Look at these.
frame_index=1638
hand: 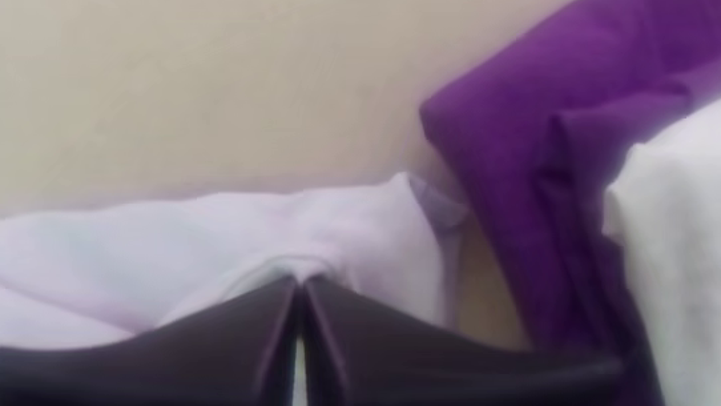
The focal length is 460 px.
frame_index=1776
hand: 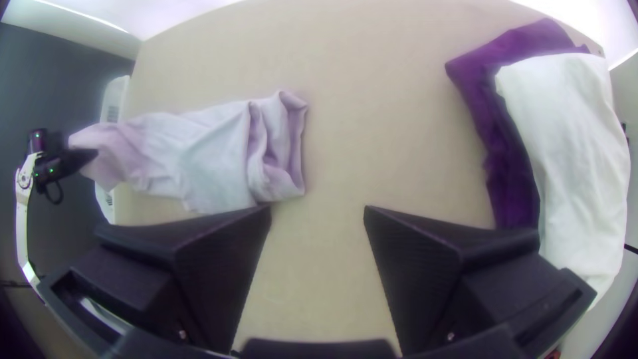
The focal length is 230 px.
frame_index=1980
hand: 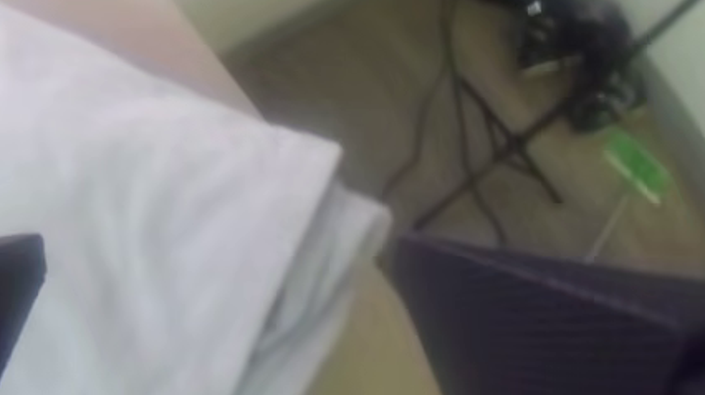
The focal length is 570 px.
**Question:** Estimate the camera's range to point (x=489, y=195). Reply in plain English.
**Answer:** Depth: 141.6 cm.

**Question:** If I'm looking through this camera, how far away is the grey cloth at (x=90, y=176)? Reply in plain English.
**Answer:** 22.4 cm from the camera.

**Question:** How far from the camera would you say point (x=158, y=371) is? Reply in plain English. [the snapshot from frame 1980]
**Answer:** I'd estimate 21.6 cm.

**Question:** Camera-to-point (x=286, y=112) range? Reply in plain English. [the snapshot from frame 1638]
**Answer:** Depth: 17.3 cm.

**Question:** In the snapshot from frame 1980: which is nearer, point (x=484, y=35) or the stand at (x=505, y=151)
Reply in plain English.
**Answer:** The nearer one is the stand at (x=505, y=151).

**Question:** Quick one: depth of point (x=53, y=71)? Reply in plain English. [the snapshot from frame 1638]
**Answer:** About 16.7 cm.

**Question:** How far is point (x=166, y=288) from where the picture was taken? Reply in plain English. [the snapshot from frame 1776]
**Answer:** Somewhere near 3.4 cm.

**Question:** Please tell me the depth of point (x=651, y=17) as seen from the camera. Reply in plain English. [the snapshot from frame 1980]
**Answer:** Estimated at 142.9 cm.

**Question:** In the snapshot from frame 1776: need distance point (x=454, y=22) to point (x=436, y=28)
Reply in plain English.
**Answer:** About 3.1 cm apart.

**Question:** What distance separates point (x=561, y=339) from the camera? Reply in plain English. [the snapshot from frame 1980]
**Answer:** I'd estimate 6.7 cm.

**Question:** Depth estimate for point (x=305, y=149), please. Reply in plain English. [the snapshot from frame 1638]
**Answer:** Roughly 17.4 cm.

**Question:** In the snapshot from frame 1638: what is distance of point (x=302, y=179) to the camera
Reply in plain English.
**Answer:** The camera is 17.4 cm from point (x=302, y=179).

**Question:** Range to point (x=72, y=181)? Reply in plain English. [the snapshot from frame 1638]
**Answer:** 16.9 cm or so.

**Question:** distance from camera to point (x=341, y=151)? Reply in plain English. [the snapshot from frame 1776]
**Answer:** About 27.5 cm.

